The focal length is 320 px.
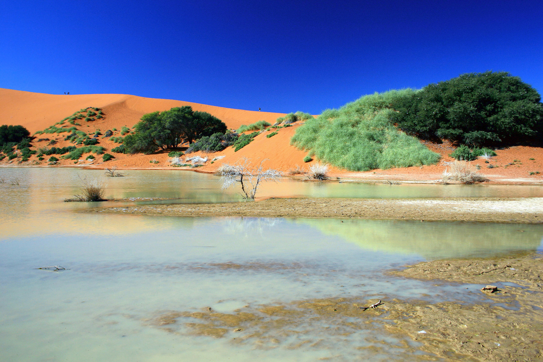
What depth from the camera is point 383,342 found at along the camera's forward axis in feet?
8.75

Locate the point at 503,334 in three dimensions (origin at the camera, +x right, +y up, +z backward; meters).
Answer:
(2.03, -1.34, -2.78)

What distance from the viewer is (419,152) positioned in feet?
77.7

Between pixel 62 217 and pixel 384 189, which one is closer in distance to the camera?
pixel 62 217

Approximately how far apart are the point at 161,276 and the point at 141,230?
3010 mm

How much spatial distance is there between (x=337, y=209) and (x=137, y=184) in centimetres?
1223

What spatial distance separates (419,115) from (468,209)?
63.7 feet

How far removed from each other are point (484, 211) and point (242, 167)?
26.3ft

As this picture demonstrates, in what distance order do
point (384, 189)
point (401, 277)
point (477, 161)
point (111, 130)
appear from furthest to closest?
point (111, 130) → point (477, 161) → point (384, 189) → point (401, 277)

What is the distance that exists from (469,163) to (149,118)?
37281 mm

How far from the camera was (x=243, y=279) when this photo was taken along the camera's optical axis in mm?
4168

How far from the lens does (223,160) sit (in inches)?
1266

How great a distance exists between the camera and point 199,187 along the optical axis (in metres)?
15.9

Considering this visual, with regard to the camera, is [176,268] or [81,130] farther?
[81,130]

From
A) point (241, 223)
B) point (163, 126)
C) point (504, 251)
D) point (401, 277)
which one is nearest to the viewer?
point (401, 277)

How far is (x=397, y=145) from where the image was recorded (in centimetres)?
2508

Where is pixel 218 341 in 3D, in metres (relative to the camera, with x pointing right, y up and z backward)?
(-0.45, -1.36, -2.70)

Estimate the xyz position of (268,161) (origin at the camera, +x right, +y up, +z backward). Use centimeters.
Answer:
(-28, 174, -2827)

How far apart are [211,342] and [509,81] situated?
3342 cm

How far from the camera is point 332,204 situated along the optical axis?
1015cm

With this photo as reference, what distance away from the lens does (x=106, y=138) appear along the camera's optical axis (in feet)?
168

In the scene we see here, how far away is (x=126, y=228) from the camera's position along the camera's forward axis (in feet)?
23.5

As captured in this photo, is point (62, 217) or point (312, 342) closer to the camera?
point (312, 342)
